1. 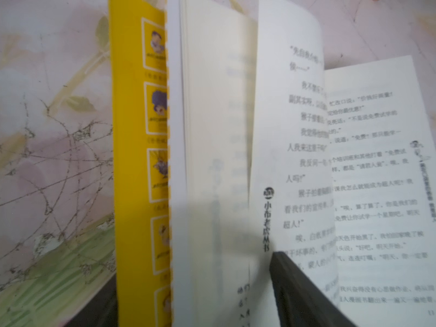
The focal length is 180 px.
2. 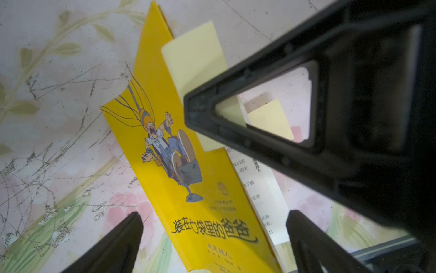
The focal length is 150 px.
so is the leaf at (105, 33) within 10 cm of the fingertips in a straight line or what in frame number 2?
No.
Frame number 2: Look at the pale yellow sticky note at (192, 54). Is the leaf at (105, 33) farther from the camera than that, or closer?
farther
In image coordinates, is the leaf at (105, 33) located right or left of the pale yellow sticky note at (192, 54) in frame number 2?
left
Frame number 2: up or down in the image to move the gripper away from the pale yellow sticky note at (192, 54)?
down
